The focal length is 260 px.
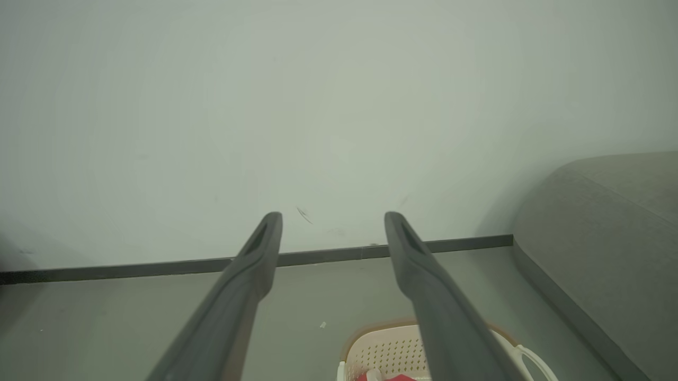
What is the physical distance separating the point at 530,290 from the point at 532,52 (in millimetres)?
568

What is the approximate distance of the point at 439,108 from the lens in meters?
0.544

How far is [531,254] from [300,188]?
0.575 m

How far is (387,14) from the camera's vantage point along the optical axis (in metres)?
0.443

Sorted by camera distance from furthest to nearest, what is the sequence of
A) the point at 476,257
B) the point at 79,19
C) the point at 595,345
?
1. the point at 476,257
2. the point at 595,345
3. the point at 79,19

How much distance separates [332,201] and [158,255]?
48.4 centimetres

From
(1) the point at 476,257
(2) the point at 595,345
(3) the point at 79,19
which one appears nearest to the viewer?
(3) the point at 79,19

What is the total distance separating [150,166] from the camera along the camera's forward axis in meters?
0.542

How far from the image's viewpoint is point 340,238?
28.15 inches

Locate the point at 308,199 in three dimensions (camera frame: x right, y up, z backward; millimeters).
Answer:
(-72, -37, -632)

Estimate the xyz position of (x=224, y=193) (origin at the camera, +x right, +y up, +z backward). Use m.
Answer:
(-0.262, -0.022, -0.597)

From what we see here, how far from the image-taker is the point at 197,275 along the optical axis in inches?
26.03

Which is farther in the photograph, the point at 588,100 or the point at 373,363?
the point at 588,100

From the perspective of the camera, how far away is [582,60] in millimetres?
517

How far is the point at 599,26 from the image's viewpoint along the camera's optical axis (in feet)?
1.585

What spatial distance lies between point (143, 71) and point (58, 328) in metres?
0.577

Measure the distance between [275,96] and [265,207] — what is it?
0.268 metres

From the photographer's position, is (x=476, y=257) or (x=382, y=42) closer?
(x=382, y=42)

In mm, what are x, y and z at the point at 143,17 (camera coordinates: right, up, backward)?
(-317, 274, -403)

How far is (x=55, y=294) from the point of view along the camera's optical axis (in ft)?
1.909

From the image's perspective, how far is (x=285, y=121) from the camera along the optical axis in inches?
20.67

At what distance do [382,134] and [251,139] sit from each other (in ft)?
0.904
